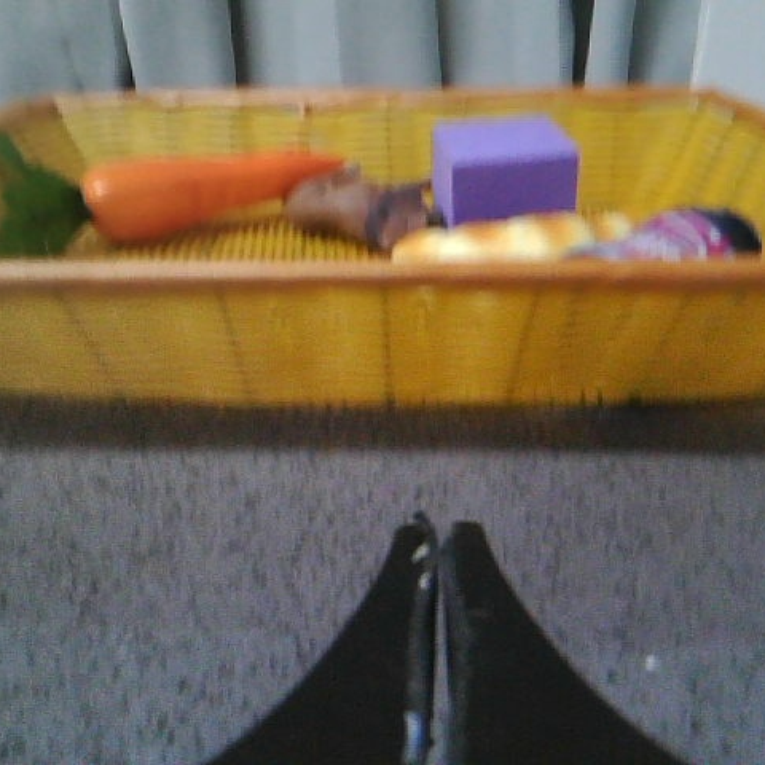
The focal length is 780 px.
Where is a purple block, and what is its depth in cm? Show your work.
Location: (513, 166)
Edge pixels: (433, 175), (578, 160)
Apparent size = sqrt((578 - 433)^2 + (175 - 160)^2) = 146 px
Actual size: about 6.8 cm
Depth = focal length * actual size / apparent size = 780 * 6.8 / 146 = 36.3 cm
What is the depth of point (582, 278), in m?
0.204
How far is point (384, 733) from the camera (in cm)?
6.5
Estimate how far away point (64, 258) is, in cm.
37.6
